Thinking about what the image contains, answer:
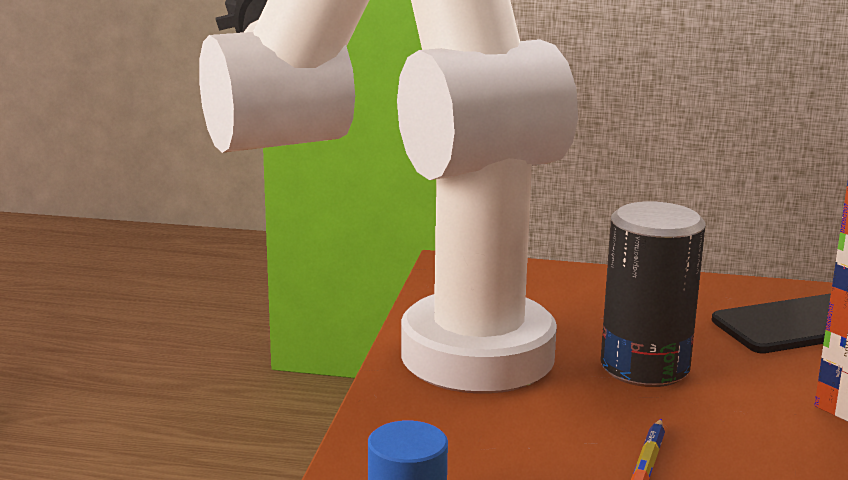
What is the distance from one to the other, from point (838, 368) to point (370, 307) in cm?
165.0

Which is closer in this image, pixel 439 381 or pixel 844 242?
pixel 844 242

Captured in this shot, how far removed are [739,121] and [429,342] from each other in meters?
0.469

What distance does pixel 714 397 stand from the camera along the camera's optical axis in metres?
0.836

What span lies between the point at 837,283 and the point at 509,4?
0.293 metres

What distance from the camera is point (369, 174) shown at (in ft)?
7.553

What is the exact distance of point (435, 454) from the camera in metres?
0.653

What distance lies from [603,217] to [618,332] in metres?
0.372

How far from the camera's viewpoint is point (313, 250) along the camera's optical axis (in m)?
2.382

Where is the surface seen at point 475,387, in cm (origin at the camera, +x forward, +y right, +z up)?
(83.1, 3.6, -10.4)

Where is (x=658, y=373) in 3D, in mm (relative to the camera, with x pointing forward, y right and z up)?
(841, 168, -96)

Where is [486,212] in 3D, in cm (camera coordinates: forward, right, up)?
(80.9, 4.3, 1.9)

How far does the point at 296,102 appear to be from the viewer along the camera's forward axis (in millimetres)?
868

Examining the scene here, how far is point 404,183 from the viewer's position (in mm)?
2295

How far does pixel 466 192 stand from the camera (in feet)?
2.647

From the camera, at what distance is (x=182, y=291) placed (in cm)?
289.0

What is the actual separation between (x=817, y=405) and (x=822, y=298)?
183 mm

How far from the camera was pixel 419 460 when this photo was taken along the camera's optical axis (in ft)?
2.124

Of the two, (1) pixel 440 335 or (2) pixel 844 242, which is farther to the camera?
(1) pixel 440 335

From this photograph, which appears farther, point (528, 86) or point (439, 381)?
point (439, 381)

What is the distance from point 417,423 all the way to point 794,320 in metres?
0.398
